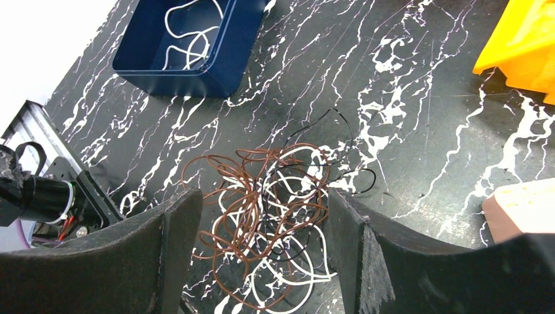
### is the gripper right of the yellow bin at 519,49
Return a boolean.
false

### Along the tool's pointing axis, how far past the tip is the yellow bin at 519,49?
Close to 0.092 m.

